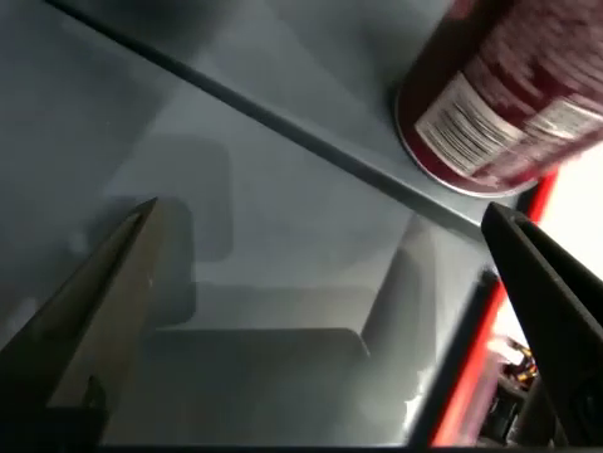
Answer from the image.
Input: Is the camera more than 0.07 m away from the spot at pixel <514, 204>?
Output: yes
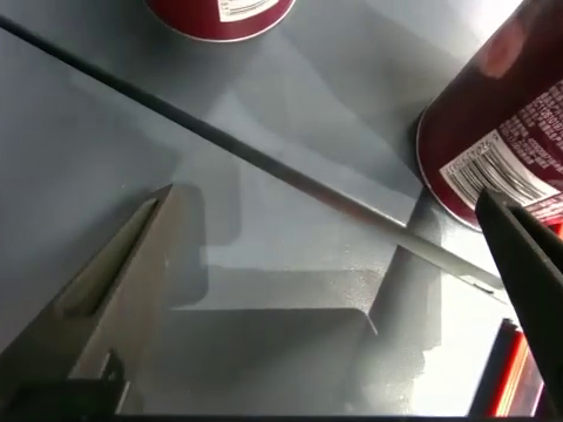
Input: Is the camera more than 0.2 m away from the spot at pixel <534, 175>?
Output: no
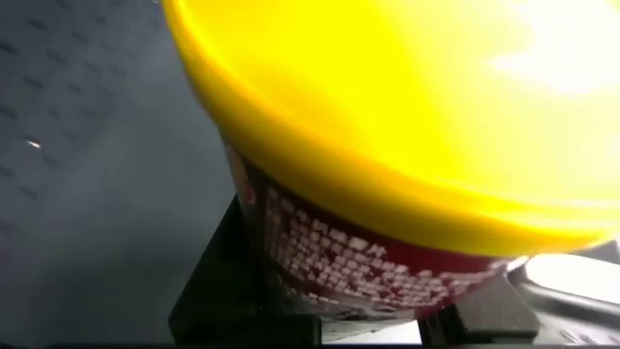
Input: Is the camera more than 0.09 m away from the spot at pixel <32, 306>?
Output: yes
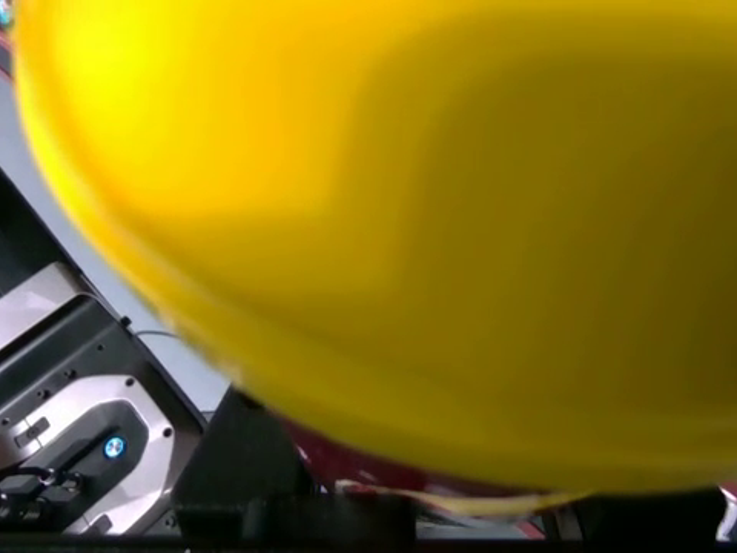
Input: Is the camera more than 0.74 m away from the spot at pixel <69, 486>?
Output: no
